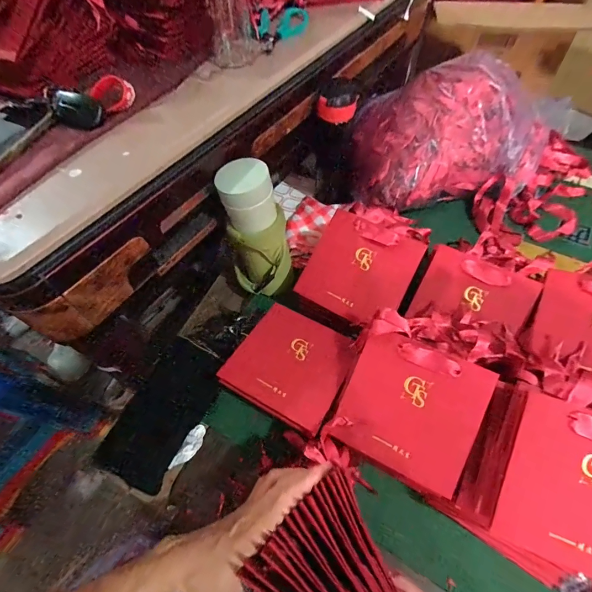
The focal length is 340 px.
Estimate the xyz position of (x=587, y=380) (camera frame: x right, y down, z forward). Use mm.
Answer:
(281, 82, 332)

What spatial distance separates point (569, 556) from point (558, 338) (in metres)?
0.226

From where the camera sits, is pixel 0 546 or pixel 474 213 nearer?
pixel 474 213

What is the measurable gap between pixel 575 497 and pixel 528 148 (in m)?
0.563

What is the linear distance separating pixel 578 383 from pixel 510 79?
0.608 metres

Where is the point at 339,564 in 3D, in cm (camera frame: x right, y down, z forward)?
(3.5, 21.8, 28.0)

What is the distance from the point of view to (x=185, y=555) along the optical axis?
315 millimetres

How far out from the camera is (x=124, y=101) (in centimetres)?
40.8

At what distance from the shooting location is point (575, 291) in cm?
43.8

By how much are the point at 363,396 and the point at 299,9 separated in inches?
23.75

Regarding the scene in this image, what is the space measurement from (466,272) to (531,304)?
3.44 inches

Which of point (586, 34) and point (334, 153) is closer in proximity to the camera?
point (334, 153)

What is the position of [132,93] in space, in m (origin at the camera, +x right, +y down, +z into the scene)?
(-0.195, -0.241, 0.411)

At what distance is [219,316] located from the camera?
603 millimetres

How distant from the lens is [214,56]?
0.480 meters

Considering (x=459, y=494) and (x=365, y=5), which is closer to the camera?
(x=459, y=494)

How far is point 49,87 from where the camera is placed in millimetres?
417

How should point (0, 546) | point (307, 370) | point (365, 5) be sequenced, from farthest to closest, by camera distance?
point (0, 546) > point (365, 5) > point (307, 370)

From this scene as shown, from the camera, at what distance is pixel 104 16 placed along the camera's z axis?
45.3 centimetres

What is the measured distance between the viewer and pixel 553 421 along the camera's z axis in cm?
32.6

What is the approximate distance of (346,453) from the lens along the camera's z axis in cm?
36.4

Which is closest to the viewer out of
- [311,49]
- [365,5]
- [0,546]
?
[311,49]

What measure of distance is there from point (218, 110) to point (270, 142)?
0.308 feet
